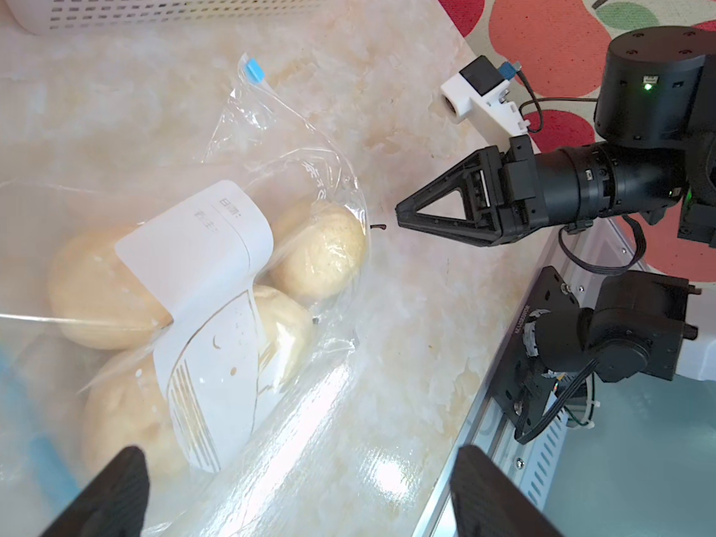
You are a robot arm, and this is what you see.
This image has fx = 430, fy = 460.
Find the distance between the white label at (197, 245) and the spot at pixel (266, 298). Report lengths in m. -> ~0.080m
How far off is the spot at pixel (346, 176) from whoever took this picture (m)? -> ~0.430m
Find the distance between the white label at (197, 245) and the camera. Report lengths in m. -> ~0.194m
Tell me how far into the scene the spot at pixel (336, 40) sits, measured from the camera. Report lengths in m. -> ~0.460m
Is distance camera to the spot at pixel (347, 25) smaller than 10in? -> No
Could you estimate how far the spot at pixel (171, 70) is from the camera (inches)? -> ~13.2in
